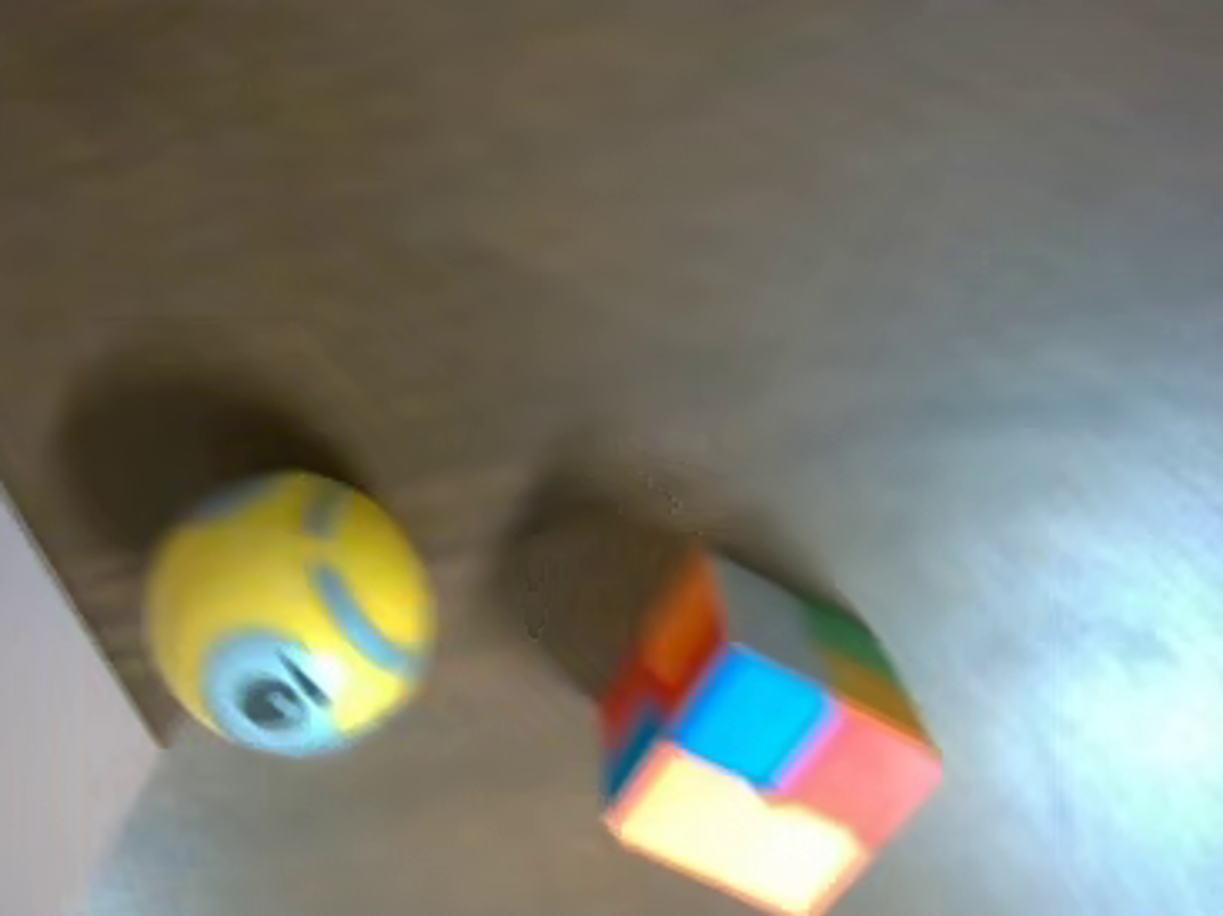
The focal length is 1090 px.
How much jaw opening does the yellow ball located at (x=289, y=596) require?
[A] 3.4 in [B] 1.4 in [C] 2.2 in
C
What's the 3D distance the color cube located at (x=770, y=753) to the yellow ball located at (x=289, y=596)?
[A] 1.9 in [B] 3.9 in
B
